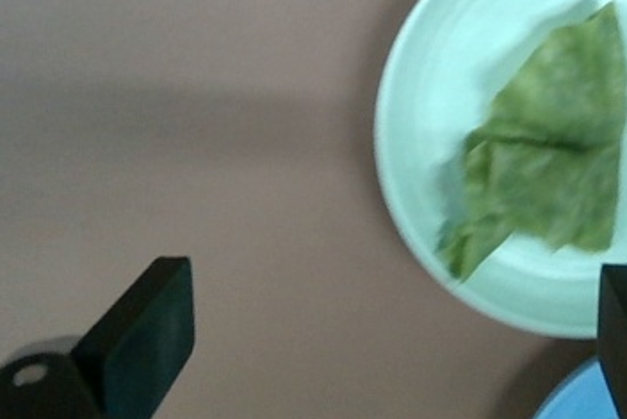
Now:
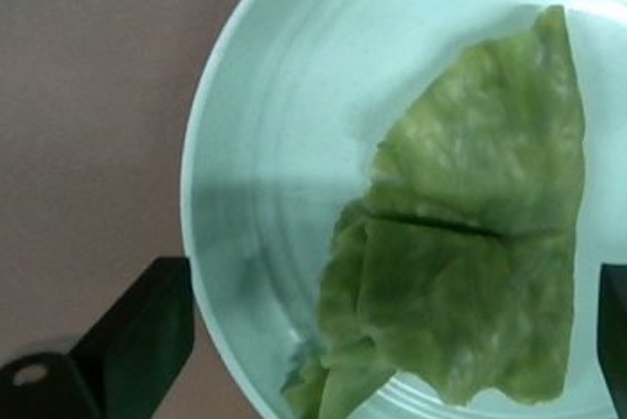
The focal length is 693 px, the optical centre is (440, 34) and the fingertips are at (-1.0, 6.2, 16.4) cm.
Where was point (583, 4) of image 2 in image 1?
out of view
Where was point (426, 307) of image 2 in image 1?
[530, 193]
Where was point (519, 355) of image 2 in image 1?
[585, 223]
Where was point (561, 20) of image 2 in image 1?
[614, 10]
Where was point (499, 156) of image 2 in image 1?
[575, 97]
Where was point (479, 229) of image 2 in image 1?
[562, 144]
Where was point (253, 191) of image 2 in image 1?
[415, 124]
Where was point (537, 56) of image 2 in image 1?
[600, 34]
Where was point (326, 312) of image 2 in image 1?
[465, 200]
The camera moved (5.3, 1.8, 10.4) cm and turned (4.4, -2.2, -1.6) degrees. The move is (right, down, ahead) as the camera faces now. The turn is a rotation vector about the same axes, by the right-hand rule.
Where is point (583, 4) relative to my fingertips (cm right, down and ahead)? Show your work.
Same point in image 1: out of view, so can't triangulate
Depth by eye ≈ 20.1 cm
Right of the camera = (x − centre x) × depth / focal length = (583 − 440) × 20.1 / 693 = 4.1 cm
Down from the camera = (y − centre y) × depth / focal length = (4 − 34) × 20.1 / 693 = -0.9 cm
From the fingertips = (right, down, depth) − fingertips = (4.1, -0.9, 20.1) − (-1.0, 6.2, 16.4) = (5.1, -7.1, 3.7) cm
If I closed now, would that point be between the fingertips? no
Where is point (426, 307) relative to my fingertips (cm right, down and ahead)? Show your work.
Same point in image 1: (530, 193)
Lens distortion: small
Corrected for the turn = (530, 193) rotated by (-4.4, 2.2, 1.6) degrees = (554, 254)
Disparity in x = 554 − 426 = 128 px
Pixels from centre = 554 − 440 = 114 px
Depth = (focal length × move right − pixels from centre × move ahead) / disparity = (693 × 5.3 − 114 × 10.4) / 128 = (3672.9 − 1185.6) / 128 = 2487.3 / 128 = 19.4 cm
Right of the camera = (x − centre x) × depth / focal length = (426 − 440) × 19.4 / 693 = -0.4 cm
Down from the camera = (y − centre y) × depth / focal length = (307 − 34) × 19.4 / 693 = 7.6 cm
From the fingertips = (right, down, depth) − fingertips = (-0.4, 7.6, 19.4) − (-1.0, 6.2, 16.4) = (0.6, 1.4, 3.0) cm
If I closed now, would that point be between the fingertips? no
